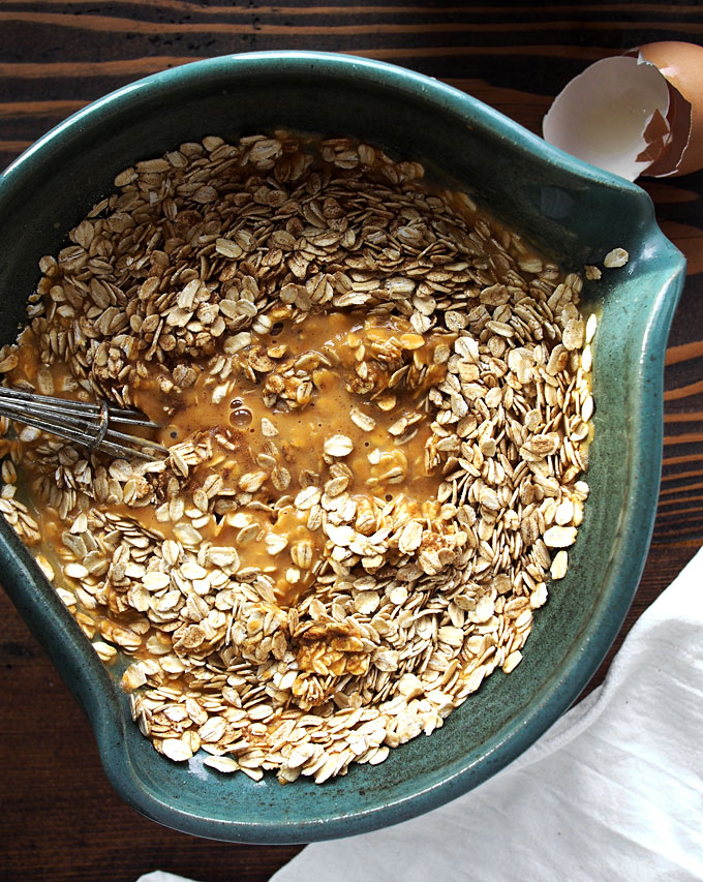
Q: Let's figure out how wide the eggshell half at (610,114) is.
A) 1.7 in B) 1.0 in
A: A
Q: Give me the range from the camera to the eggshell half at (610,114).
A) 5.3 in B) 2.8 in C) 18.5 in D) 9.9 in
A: C
